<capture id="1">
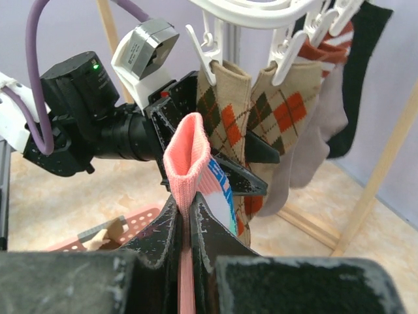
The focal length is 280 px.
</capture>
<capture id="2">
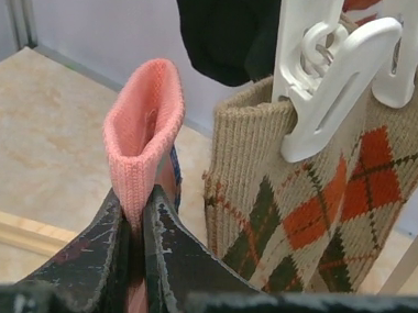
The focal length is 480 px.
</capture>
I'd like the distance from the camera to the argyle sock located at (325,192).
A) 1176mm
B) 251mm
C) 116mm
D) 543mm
B

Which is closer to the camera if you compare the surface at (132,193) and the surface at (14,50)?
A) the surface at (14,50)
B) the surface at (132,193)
B

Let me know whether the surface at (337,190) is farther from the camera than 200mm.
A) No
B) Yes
B

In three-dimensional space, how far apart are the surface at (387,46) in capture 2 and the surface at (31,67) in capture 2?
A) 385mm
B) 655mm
B

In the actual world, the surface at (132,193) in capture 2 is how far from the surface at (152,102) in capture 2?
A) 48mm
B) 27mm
A

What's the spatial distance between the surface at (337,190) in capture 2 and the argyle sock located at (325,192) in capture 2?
10mm.

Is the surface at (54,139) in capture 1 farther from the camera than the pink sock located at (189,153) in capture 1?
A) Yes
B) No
A

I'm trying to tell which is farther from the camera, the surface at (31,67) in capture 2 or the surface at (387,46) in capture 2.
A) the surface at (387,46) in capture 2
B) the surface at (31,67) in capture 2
B

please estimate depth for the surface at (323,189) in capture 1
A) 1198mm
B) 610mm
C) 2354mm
B

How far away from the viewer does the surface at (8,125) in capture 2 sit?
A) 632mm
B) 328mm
A

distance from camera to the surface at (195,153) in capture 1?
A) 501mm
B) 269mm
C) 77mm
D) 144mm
D

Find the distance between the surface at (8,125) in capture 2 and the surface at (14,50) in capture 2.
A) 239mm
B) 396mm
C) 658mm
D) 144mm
A

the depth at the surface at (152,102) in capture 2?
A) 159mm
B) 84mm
A

